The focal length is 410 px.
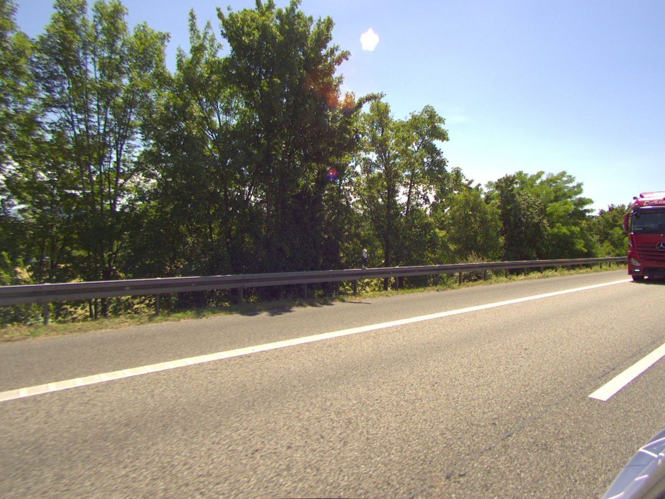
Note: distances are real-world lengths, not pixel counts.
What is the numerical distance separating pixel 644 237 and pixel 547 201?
59.7 ft

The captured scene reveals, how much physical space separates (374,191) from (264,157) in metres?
7.95

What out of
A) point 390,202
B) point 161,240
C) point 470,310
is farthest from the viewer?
point 390,202

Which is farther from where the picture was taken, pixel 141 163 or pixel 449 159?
pixel 449 159

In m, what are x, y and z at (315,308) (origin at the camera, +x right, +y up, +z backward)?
(-0.40, -1.34, -9.70)

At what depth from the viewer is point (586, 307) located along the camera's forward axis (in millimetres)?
9943

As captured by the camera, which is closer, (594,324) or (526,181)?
(594,324)

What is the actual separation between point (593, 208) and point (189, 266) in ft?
121

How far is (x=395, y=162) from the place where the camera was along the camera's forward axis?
62.9 feet

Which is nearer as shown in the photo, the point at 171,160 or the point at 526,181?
the point at 171,160

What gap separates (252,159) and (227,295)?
13.3ft

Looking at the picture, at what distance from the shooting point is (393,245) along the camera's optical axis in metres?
17.8

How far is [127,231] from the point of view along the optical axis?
1257 cm

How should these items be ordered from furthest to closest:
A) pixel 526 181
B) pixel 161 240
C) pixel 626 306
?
pixel 526 181 → pixel 161 240 → pixel 626 306

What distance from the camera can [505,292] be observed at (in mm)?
12937

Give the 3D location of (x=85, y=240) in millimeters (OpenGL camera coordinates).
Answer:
(-7420, 246, -12208)

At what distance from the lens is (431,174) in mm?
18317

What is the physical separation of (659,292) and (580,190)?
2685 centimetres

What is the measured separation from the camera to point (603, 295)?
1238cm

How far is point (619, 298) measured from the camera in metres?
11.6

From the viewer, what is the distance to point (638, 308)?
32.4 feet

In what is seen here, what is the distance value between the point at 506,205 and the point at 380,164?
15092mm

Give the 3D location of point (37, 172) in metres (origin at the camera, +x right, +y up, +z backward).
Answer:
(-10.78, 2.71, -14.72)
